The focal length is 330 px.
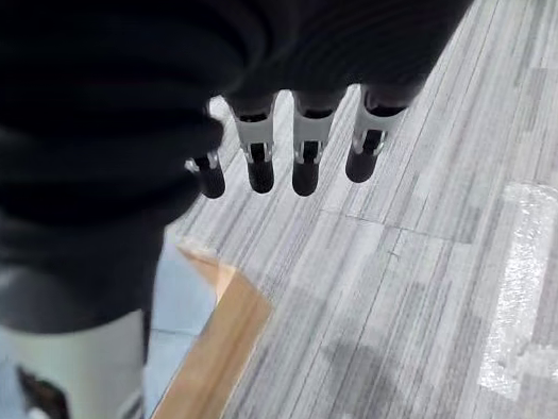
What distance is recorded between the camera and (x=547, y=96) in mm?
699

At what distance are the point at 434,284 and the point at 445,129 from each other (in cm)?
34.2

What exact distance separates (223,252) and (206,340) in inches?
9.87

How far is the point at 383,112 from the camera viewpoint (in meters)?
0.131

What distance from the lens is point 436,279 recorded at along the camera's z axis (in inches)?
22.62

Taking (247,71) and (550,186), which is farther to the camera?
(550,186)

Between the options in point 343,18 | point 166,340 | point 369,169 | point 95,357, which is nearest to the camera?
point 343,18

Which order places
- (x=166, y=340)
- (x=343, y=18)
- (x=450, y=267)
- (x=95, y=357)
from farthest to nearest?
1. (x=450, y=267)
2. (x=166, y=340)
3. (x=95, y=357)
4. (x=343, y=18)

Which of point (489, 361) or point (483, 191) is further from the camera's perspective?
point (483, 191)

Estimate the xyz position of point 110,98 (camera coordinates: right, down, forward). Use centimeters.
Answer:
(-3.1, -2.0, 6.2)

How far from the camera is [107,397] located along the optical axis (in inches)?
4.45

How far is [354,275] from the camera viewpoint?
2.040 feet

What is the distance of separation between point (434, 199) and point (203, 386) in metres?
0.536

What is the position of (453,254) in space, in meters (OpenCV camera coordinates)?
(0.299, 0.080, 0.588)

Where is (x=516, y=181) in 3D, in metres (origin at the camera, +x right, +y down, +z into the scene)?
(0.419, -0.047, 0.626)

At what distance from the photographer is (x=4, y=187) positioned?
2.47 inches

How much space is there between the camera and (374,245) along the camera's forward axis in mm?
641

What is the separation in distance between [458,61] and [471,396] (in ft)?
2.313

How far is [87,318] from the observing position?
0.094m

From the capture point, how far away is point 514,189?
0.618m

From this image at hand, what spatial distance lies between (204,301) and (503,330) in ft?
1.481

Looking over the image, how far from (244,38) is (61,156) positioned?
41 millimetres
